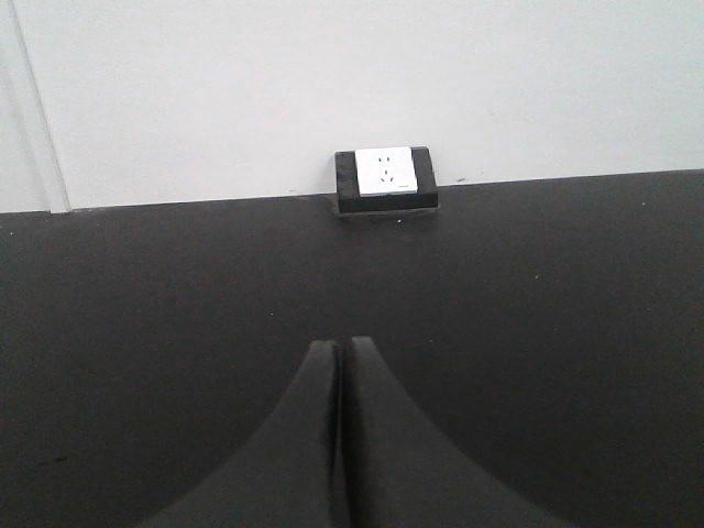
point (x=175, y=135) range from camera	83 cm.
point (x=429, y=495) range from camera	6 cm.
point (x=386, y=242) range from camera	71 cm.
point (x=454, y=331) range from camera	52 cm.
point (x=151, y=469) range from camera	39 cm.
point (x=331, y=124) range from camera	84 cm.
